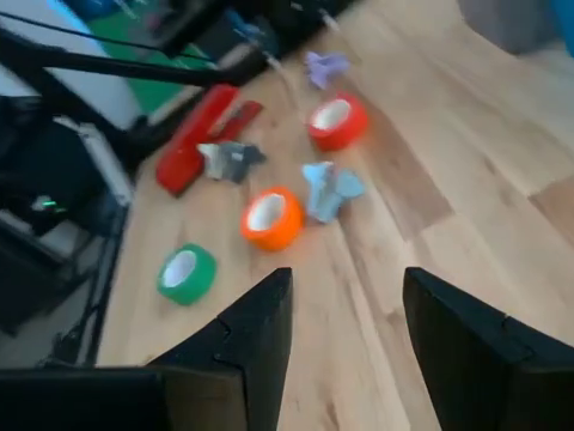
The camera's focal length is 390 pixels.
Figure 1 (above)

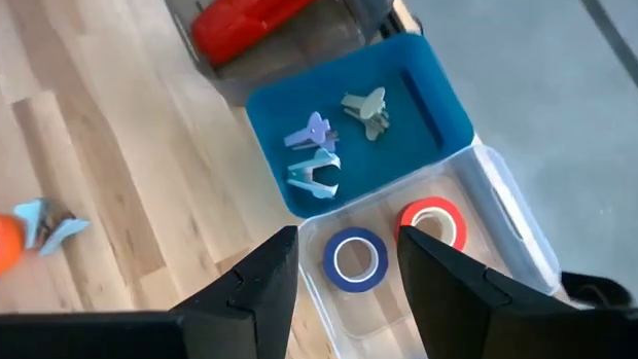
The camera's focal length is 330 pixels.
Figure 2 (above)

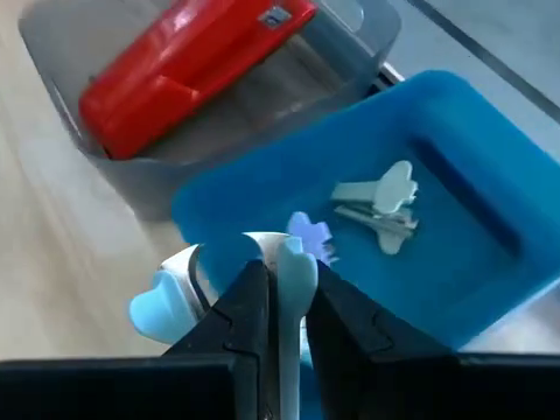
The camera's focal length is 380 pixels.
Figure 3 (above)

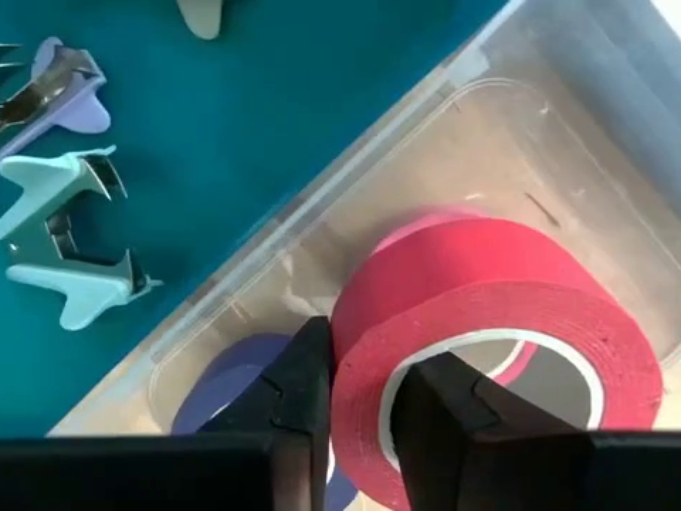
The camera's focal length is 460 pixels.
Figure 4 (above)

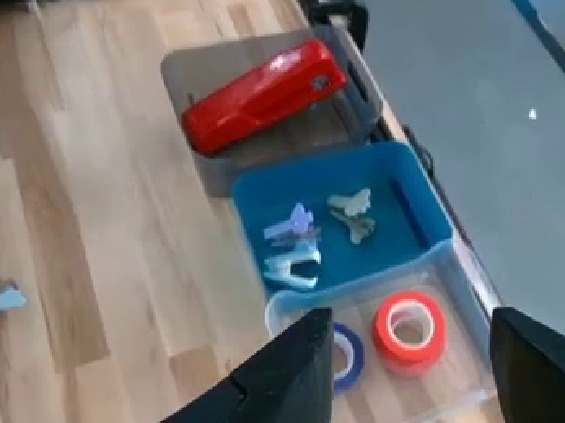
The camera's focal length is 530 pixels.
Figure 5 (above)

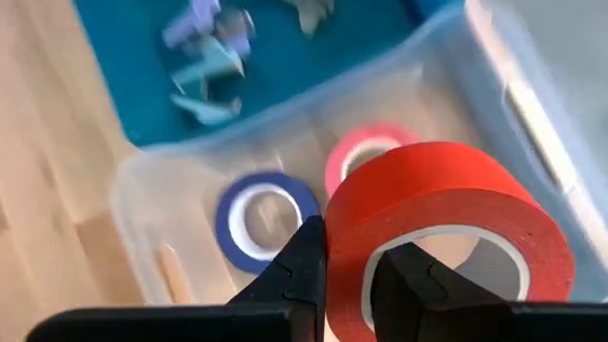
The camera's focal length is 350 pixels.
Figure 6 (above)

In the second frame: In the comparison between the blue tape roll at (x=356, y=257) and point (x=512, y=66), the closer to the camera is the blue tape roll at (x=356, y=257).
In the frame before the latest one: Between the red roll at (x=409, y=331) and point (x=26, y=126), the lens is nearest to the red roll at (x=409, y=331).
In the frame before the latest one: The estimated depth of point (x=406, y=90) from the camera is 183cm.
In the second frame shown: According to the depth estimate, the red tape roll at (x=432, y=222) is 31cm from the camera.
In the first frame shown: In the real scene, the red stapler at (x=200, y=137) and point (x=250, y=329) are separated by 52cm, point to point.
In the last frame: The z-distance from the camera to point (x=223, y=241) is 21cm.
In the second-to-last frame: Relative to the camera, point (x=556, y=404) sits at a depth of 7cm.
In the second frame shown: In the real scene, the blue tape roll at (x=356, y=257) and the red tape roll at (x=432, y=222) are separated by 8cm, point to point.
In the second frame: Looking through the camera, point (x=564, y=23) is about 140cm away.
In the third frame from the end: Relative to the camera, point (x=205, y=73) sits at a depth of 14cm.
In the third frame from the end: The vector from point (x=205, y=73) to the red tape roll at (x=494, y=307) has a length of 11cm.
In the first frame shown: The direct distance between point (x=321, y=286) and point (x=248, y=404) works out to 26cm.
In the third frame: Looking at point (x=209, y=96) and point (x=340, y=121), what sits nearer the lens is point (x=340, y=121).
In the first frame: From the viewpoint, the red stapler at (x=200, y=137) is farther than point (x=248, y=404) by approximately 50cm.
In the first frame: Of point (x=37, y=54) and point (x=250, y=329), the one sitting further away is point (x=37, y=54).
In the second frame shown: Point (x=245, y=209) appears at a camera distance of 35cm.
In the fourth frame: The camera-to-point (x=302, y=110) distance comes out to 14cm.
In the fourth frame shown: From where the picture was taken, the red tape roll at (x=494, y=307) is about 8cm away.
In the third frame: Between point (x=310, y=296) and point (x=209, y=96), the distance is 20cm.
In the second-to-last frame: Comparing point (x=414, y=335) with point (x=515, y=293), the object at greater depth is point (x=515, y=293).
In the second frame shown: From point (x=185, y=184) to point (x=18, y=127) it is 19cm.
